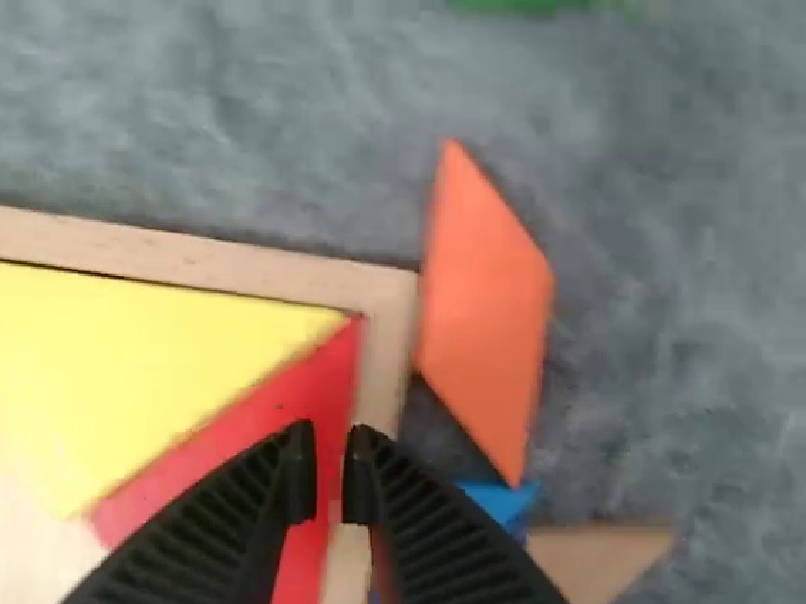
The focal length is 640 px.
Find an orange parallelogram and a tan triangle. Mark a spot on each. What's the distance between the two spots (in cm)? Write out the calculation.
Orange parallelogram: pixel (484, 306), depth ≈ 13.6 cm
Tan triangle: pixel (594, 553), depth ≈ 14.1 cm
Difference across the image ≈ 6.0 cm
Depth difference = 14.1 − 13.6 = 0.5 cm
Distance = √(difference across the image² + depth difference²) = √(6.0² + 0.5²) = 6.0 cm
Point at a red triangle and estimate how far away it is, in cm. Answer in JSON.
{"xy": [312, 381], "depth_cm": 13.4}
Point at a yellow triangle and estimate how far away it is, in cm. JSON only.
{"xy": [111, 356], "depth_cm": 13.0}
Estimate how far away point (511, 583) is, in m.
0.089
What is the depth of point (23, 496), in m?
0.136
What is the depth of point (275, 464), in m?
0.116
